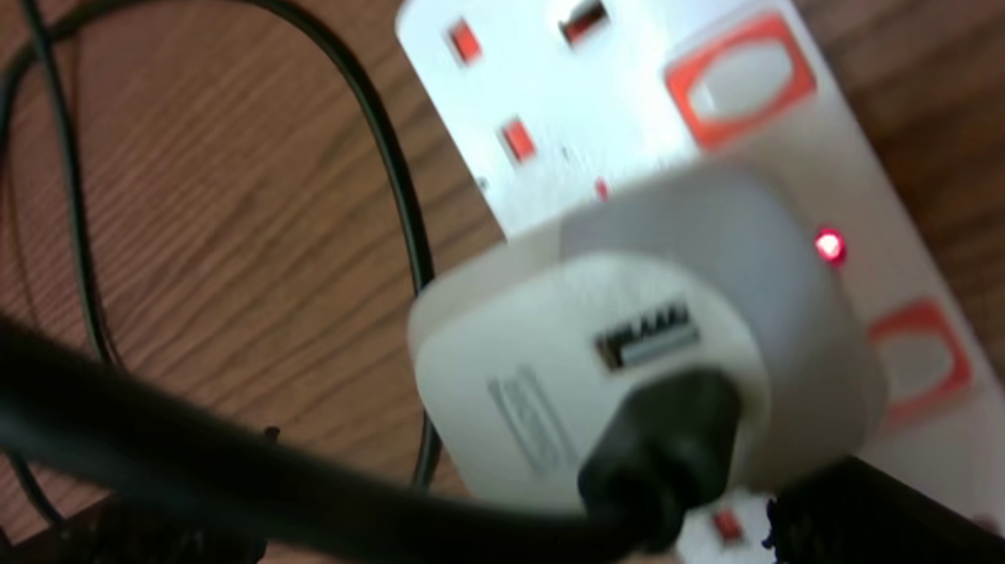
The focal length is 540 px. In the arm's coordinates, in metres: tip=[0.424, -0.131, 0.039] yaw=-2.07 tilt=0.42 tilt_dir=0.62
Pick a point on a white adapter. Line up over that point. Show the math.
White adapter: at (675, 280)
Spot straight below the gripper: (529, 460)
Error right in the picture ≈ 0.024 m
Error up in the picture ≈ 0.039 m
Picture right, in the arm's axes = (cos(yaw), sin(yaw)) = (cos(-2.07), sin(-2.07)) = (-0.479, -0.878)
Picture up, in the arm's axes = (-sin(yaw), cos(yaw)) = (0.878, -0.479)
Move = error right × picture right + error up × picture up = 0.024 × (-0.479, -0.878) + 0.039 × (0.878, -0.479) = (0.023, -0.040) m
Target = tip + move = (0.424, -0.131) + (0.023, -0.040) = (0.447, -0.171) m
Distance to move = √(0.023² + (-0.040)²) = 0.046 m
Lined up before the move (within 0.02 m)? 0.046 ≥ 0.02, so no
